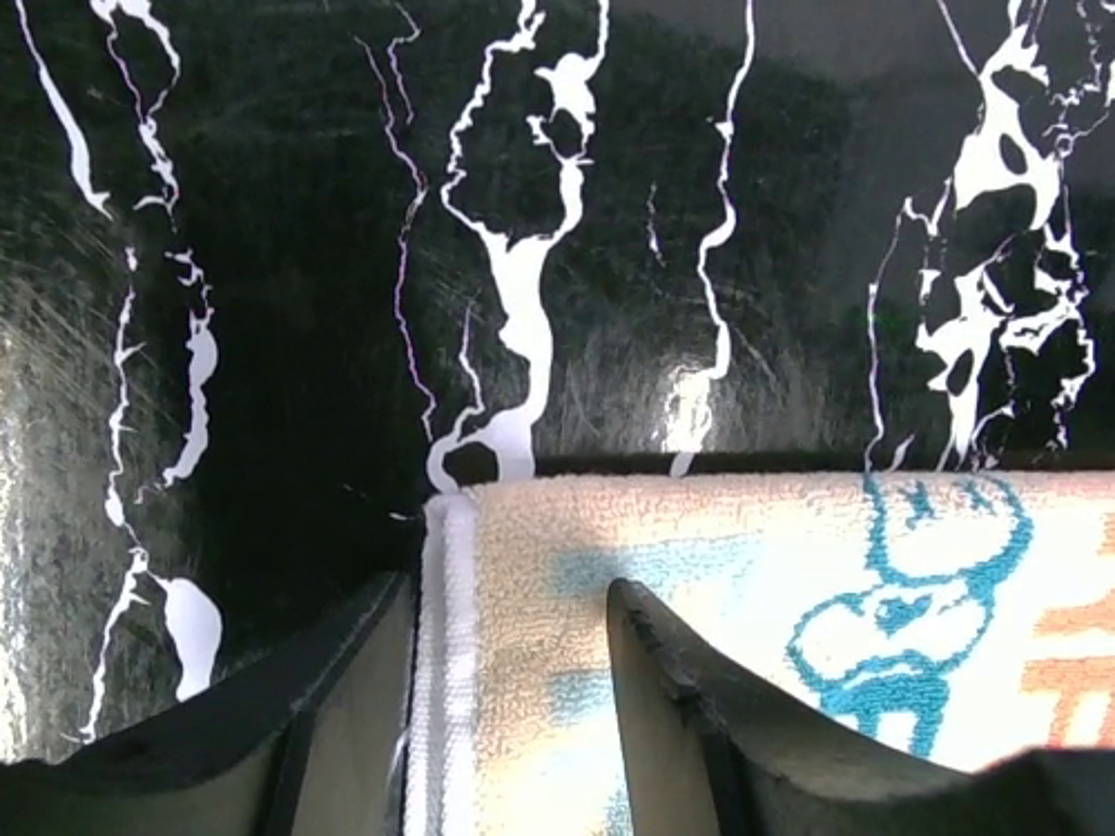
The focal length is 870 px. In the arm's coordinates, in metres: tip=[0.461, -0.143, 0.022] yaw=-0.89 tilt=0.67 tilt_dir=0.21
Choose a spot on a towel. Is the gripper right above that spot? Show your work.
Towel: pixel (971, 616)
Spot straight below the gripper: (495, 591)
Gap right in the image: about 0.108 m
Gap up in the image: about -0.018 m
Image right, in the arm's axes = (cos(yaw), sin(yaw)) = (cos(-0.89), sin(-0.89)) = (0.629, -0.777)
Image up, in the arm's axes = (-sin(yaw), cos(yaw)) = (0.777, 0.629)
Move = gap right * image right + gap up * image up = 0.108 * (0.629, -0.777) + (-0.018) * (0.777, 0.629) = (0.054, -0.095) m
New position = tip + move = (0.461, -0.143) + (0.054, -0.095) = (0.515, -0.238) m
Length of the move = sqrt(0.054^2 + (-0.095)^2) = 0.109 m
Lined up (within 0.02 m)? 0.109 >= 0.02, so no
